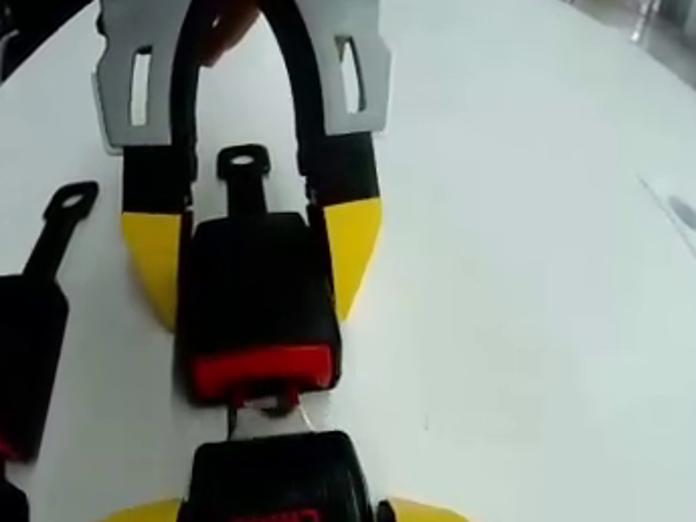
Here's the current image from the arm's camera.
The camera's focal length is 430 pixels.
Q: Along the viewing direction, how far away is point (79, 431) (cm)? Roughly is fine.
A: 12
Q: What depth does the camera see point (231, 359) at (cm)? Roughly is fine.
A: 12
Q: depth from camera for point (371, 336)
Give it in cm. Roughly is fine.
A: 17
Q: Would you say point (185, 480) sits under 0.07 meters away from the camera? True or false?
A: false
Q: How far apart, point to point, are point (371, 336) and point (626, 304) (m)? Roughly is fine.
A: 0.15
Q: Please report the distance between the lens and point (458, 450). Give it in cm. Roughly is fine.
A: 14
